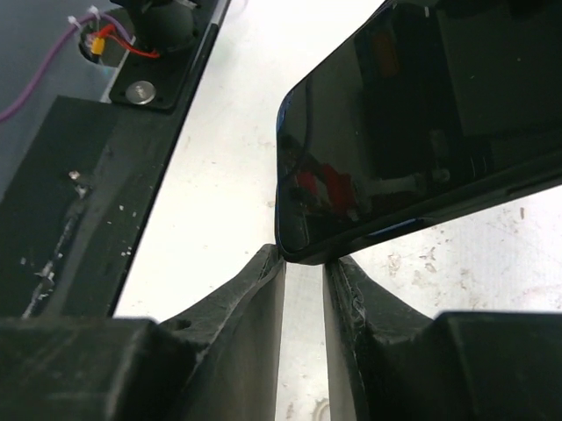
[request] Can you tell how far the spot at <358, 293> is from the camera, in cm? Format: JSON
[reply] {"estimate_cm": 9.5}
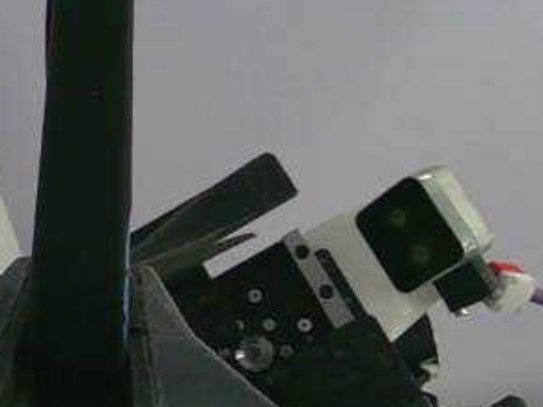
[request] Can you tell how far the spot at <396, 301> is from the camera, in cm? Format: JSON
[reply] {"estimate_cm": 36.1}
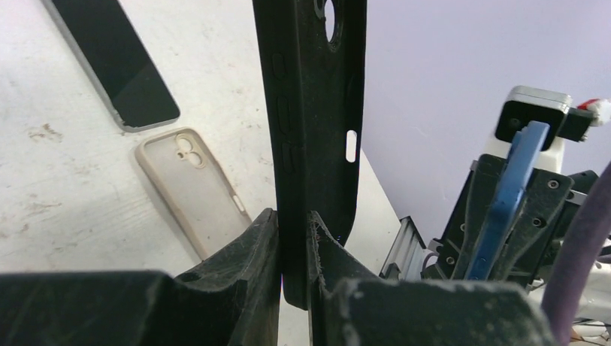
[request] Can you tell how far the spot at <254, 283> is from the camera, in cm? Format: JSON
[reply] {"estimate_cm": 7.5}
